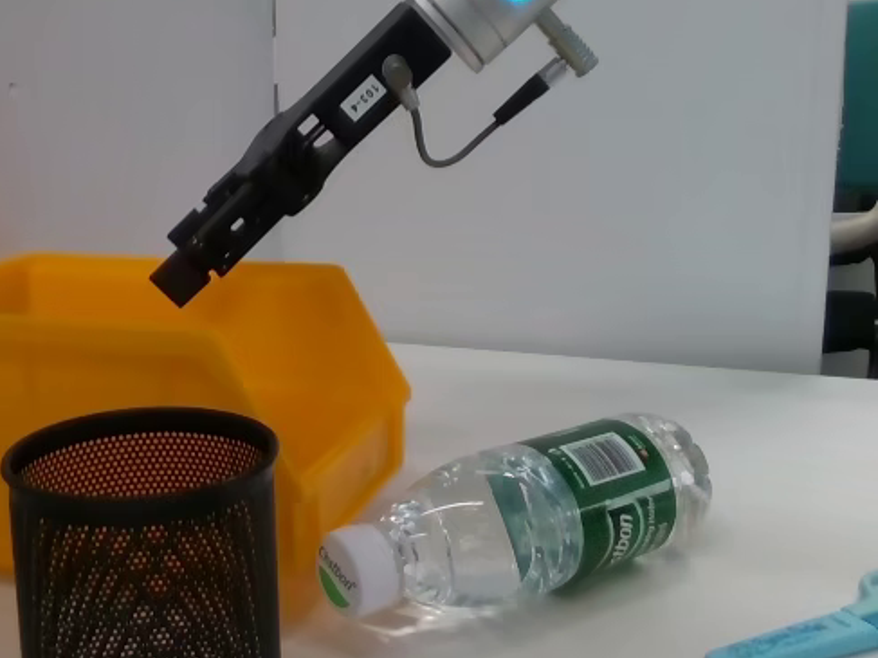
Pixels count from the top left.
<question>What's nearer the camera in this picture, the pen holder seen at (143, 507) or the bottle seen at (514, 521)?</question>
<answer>The pen holder</answer>
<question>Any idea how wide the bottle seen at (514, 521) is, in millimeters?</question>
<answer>Approximately 58 millimeters</answer>
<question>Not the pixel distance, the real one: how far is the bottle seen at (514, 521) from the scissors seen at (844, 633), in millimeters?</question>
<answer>Approximately 119 millimeters</answer>
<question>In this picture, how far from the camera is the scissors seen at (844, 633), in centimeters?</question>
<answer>Approximately 39.2 centimeters</answer>
